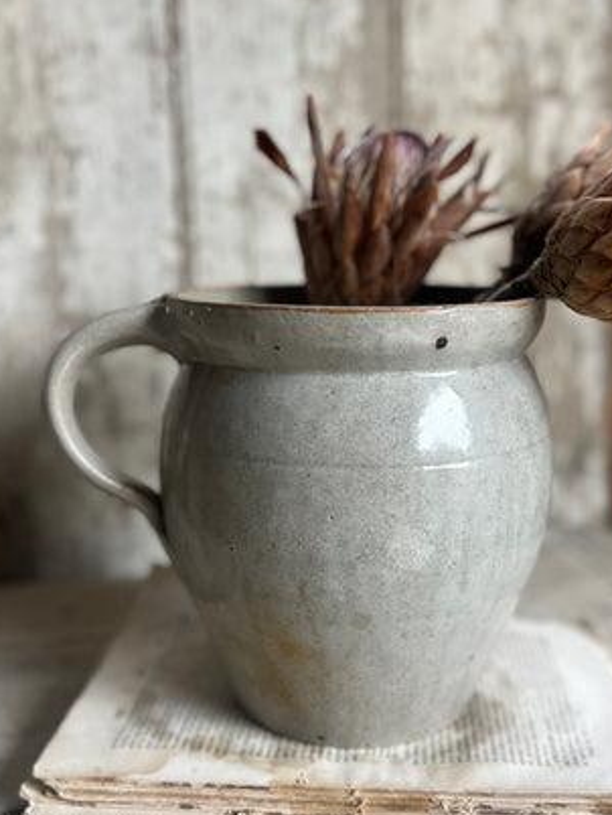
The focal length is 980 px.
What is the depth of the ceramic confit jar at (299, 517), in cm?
46.8
